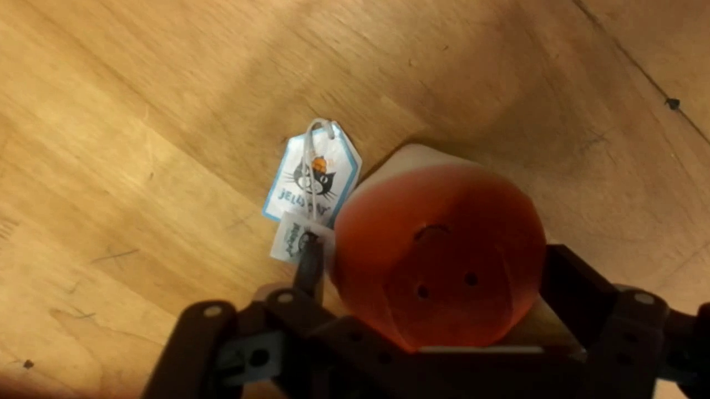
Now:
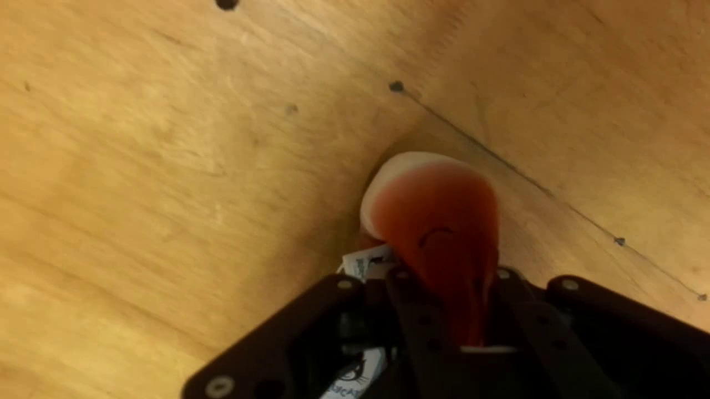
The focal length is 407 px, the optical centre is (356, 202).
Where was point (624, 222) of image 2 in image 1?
[685, 80]
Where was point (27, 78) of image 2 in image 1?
out of view
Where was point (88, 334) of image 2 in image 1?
[65, 89]
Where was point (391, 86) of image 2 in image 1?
out of view
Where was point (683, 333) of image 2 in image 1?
on the gripper
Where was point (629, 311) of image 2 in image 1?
on the gripper
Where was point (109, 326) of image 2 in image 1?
[86, 85]
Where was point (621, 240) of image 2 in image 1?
[674, 102]
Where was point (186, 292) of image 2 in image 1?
[165, 62]
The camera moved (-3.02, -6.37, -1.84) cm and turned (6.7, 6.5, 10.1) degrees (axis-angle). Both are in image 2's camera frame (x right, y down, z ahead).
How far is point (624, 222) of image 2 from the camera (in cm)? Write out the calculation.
Match in image 1: (685, 80)
Lens distortion: small
With the camera's turn undone = (685, 80) rotated by (-6.7, -6.5, -10.1) degrees = (587, 92)
Shift in y = 92 − 222 = -130 px
Pixels from centre = 92 − 202 = -110 px
Depth = (focal length × move down − pixels from centre × move ahead) ÷ shift = (407 × (-6.37) − (-110) × (-1.84)) ÷ (-130) = (-2592.59 − 202.4) ÷ (-130) = -2794.99 ÷ (-130) = 21.5 cm
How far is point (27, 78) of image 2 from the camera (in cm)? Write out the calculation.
Match in image 1: out of view, so can't triangulate
Depth ≈ 15.9 cm
